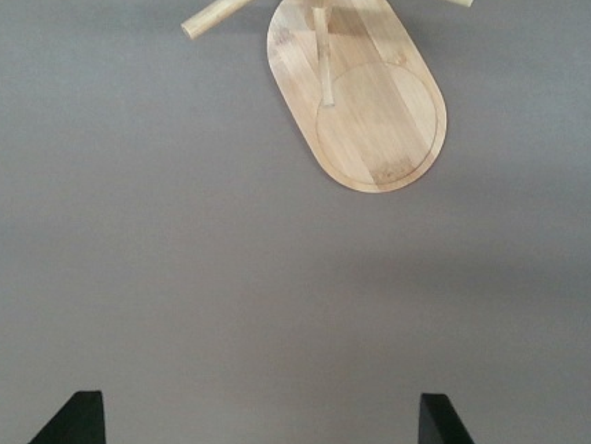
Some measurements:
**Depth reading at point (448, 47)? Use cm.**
Its depth is about 52.5 centimetres.

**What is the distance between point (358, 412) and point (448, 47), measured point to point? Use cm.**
Looks like 40.2 centimetres.

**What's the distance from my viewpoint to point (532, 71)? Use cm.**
52.7 centimetres.

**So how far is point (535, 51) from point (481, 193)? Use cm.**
About 14.8 centimetres, straight-line.

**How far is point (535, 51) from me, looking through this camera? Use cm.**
It's roughly 52.4 centimetres from the lens.

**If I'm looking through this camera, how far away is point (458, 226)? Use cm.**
About 55.8 centimetres from the camera.

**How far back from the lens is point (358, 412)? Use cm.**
It's 60.1 centimetres away.

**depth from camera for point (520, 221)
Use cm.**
Roughly 55.6 centimetres.

